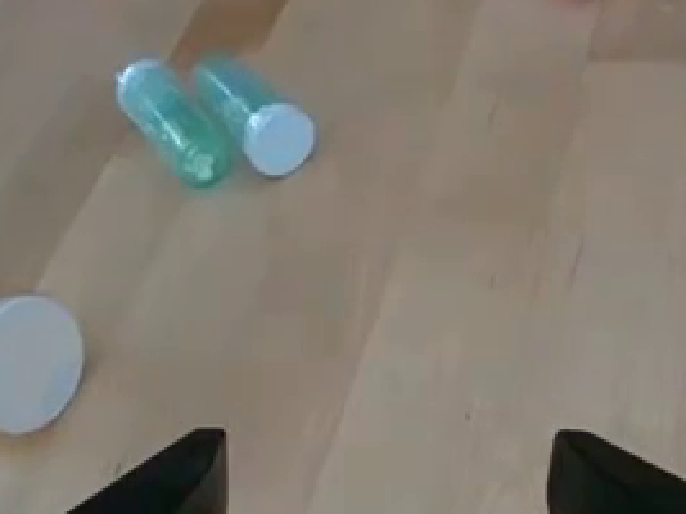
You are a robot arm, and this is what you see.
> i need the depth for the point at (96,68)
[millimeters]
Approximately 412 mm.
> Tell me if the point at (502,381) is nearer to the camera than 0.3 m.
Yes.
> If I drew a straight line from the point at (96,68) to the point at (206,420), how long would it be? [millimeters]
Approximately 220 mm.
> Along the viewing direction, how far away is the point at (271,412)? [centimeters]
Approximately 26.1 cm.
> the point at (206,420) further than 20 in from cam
No.
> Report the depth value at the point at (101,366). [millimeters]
Approximately 290 mm.
